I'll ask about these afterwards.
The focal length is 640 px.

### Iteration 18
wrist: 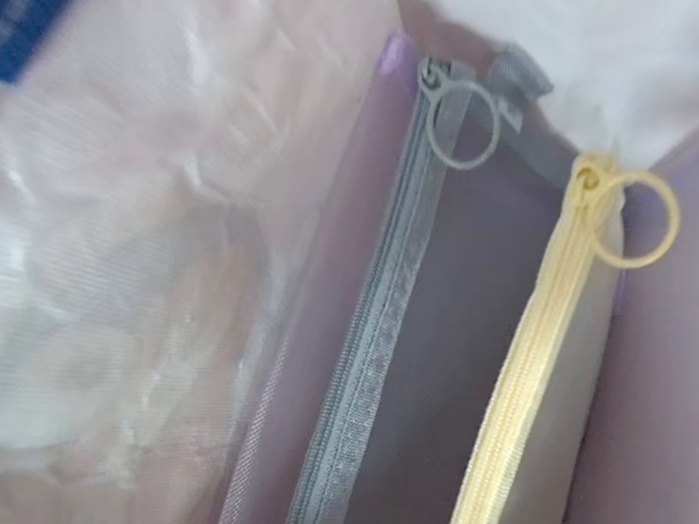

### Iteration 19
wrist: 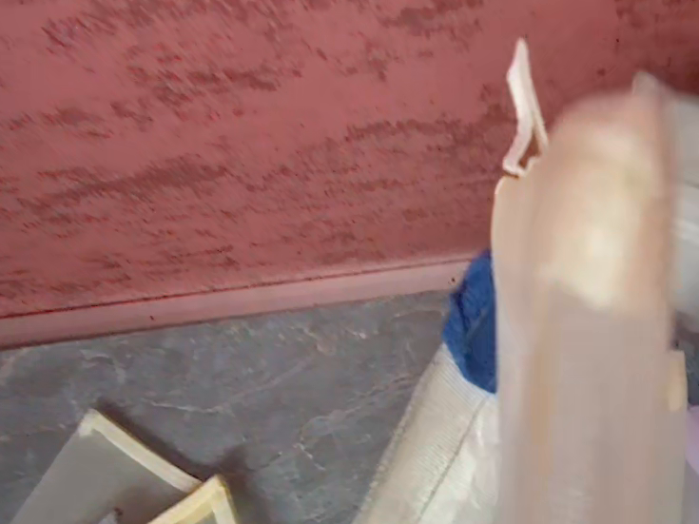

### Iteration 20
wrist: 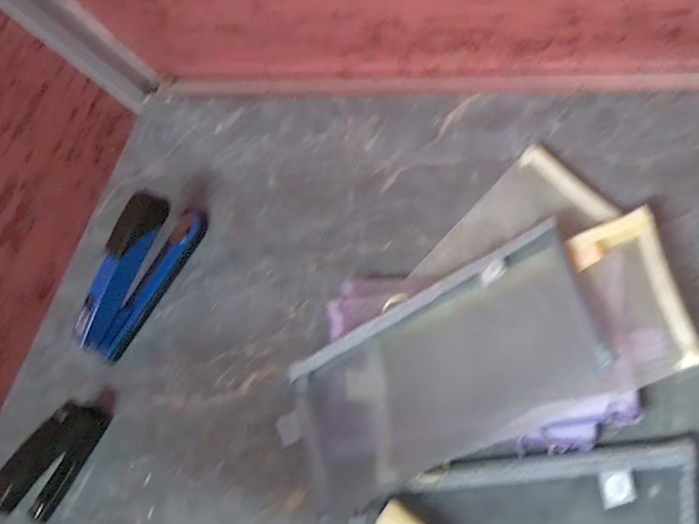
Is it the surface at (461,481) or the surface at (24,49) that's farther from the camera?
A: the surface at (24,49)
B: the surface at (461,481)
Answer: A
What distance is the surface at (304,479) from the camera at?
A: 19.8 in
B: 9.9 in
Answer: A
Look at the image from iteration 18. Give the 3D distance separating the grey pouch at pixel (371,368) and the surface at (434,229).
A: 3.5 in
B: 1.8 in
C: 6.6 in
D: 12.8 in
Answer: B
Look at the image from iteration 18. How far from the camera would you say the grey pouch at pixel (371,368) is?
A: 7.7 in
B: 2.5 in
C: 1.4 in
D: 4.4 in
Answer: A
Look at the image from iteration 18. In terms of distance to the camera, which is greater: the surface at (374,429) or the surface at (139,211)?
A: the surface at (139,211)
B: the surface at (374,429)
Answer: B
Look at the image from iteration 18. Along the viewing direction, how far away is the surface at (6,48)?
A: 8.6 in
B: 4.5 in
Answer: B
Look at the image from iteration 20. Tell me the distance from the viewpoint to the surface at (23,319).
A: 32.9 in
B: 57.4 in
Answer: A
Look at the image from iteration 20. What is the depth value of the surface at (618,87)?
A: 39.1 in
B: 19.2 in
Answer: B
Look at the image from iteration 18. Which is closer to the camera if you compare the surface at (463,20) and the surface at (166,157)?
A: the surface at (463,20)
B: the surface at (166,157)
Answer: B
